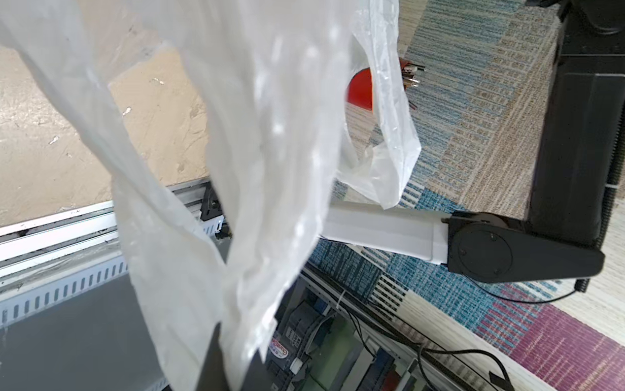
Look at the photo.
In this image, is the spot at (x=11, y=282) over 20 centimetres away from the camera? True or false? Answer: True.
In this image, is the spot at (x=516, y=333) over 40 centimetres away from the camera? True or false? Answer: True.
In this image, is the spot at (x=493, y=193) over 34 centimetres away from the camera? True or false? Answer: True.
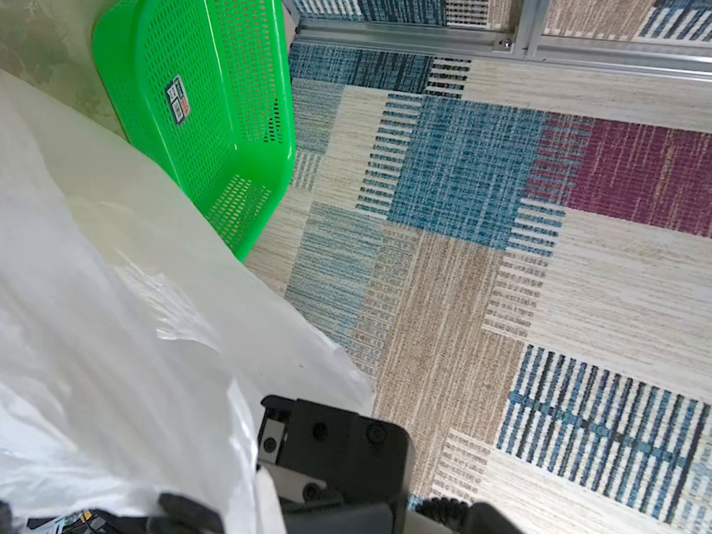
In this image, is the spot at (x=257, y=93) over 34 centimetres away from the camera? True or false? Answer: True.
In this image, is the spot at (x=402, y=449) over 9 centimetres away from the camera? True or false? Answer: True.
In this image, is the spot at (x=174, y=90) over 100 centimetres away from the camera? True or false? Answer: False.
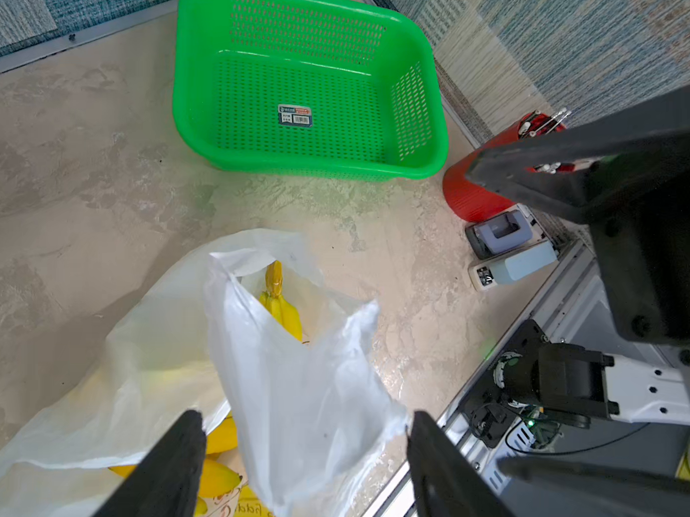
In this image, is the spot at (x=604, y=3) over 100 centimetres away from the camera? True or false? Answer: False.
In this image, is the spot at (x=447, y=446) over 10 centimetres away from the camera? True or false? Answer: False.
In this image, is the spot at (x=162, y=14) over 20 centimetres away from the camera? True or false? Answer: True.
